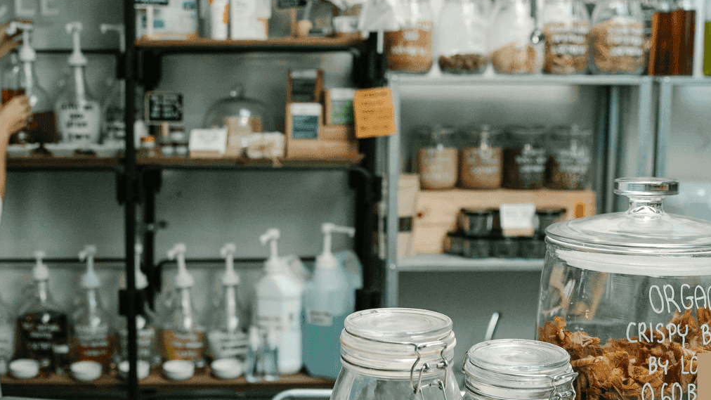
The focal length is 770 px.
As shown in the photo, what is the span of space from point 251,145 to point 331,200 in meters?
0.45

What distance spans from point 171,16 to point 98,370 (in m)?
1.12

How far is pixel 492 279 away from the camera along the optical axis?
9.19 ft

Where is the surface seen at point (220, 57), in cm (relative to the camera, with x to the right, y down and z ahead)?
(-46, -49, 263)

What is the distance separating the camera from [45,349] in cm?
235

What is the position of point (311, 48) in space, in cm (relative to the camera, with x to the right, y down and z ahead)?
(-14, -46, 235)

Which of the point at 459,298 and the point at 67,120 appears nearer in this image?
the point at 67,120

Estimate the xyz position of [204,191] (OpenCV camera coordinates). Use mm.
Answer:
(-527, -30, 2649)

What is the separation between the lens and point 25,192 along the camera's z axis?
2.57 m

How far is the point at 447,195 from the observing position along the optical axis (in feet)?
7.92

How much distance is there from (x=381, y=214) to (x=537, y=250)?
481 millimetres

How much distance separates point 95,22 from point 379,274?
50.3 inches

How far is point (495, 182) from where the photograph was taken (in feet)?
8.11

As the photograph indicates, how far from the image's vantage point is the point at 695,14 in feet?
8.02

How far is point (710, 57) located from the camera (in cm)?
247

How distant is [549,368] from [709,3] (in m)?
2.15

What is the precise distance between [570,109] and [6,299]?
2067 millimetres

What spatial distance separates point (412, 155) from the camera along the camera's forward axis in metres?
2.66

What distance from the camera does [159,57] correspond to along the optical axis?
101 inches

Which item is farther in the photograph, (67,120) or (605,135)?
(605,135)
